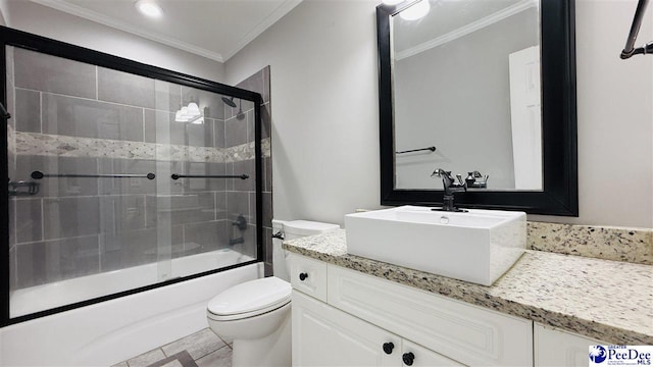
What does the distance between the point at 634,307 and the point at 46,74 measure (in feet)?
8.92

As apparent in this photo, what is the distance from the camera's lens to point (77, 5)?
6.31ft

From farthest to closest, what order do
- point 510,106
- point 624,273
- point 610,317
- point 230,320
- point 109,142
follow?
point 109,142, point 230,320, point 510,106, point 624,273, point 610,317

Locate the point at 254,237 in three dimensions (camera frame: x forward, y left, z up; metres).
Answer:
(2.27, 0.63, -0.47)

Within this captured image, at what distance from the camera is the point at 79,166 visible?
5.82 feet

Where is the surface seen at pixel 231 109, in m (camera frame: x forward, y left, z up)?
(2.28, 0.84, 0.65)

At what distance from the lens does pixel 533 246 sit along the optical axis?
91 cm

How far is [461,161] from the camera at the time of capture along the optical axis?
3.66ft

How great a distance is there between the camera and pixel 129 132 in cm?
199

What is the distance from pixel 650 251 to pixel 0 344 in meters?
2.60

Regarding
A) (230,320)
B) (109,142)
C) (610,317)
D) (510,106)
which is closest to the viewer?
(610,317)

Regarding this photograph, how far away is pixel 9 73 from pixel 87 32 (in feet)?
2.95

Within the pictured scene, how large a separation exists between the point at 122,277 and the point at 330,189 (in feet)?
5.45

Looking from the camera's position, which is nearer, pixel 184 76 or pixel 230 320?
pixel 230 320

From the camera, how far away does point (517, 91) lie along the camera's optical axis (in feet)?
3.19

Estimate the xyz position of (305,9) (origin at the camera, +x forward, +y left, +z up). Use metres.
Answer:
(1.80, 0.14, 1.20)

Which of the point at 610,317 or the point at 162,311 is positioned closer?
the point at 610,317

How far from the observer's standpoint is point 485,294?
0.59 meters

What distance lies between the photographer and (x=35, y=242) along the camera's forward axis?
1.64m

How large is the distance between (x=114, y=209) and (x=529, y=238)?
2.47 meters

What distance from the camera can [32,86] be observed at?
1.57m

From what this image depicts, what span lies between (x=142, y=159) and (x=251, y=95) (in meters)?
0.99

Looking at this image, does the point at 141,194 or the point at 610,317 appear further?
the point at 141,194
